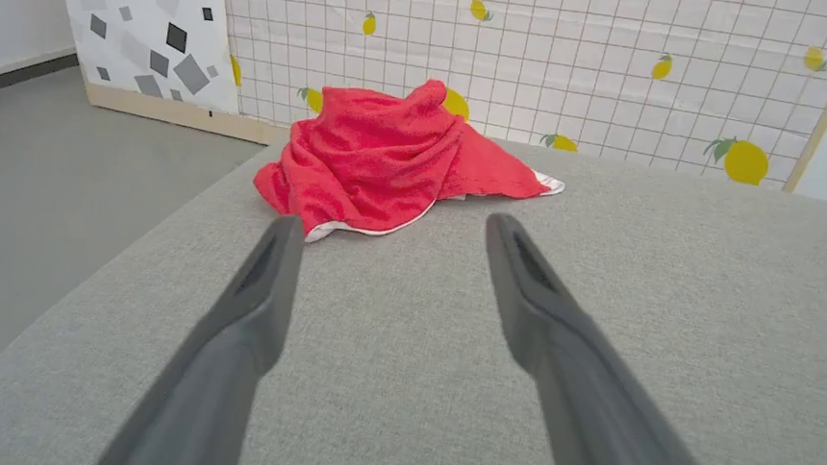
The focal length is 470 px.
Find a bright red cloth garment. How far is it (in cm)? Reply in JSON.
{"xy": [387, 155], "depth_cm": 36.4}
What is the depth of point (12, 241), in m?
0.937
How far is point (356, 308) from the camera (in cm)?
29.6
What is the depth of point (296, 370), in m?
0.259
